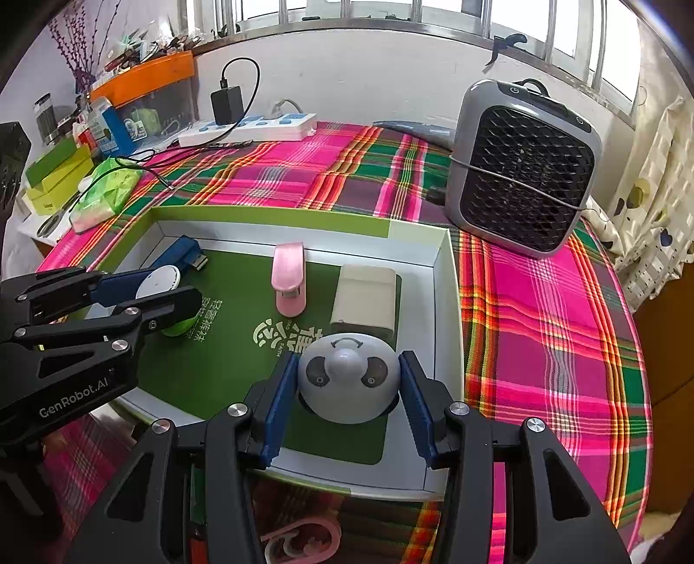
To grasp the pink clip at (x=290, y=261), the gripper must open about 19 millimetres.
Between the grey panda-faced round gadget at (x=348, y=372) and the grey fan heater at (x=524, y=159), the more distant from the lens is the grey fan heater.
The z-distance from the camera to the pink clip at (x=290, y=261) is 150 millimetres.
